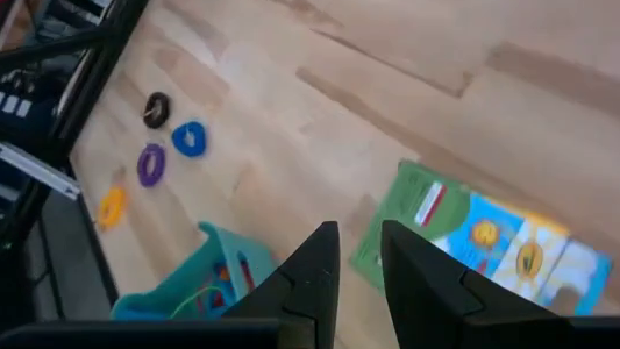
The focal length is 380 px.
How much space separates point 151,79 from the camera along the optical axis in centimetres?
53.5

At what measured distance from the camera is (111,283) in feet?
1.533

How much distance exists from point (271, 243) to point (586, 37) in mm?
256

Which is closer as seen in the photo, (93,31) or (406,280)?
(406,280)

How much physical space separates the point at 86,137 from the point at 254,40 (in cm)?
39.2

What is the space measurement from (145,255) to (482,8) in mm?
405

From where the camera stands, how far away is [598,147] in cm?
18.7

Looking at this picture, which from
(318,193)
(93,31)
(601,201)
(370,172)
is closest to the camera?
(601,201)

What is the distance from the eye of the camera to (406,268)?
83 millimetres

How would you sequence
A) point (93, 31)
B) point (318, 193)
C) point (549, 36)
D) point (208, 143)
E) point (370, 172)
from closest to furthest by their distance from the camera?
point (549, 36) < point (370, 172) < point (318, 193) < point (208, 143) < point (93, 31)

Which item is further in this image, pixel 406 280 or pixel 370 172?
pixel 370 172

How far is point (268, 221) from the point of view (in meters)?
0.326

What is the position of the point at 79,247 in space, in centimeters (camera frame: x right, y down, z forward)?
(-32.3, 10.2, 54.8)

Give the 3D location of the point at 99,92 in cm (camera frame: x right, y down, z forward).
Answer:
(-34.7, -13.5, 64.3)

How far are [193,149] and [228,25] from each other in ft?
0.495

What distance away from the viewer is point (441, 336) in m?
0.065

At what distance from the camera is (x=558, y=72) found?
20.7 centimetres

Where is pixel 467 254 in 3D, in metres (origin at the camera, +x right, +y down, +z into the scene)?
(0.080, 0.041, 0.190)

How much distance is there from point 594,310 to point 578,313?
0.029 metres

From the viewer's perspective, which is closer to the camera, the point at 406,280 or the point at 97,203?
the point at 406,280

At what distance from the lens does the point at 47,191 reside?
0.661m

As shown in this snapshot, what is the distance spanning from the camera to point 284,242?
0.309m

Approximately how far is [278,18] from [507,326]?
38.5cm
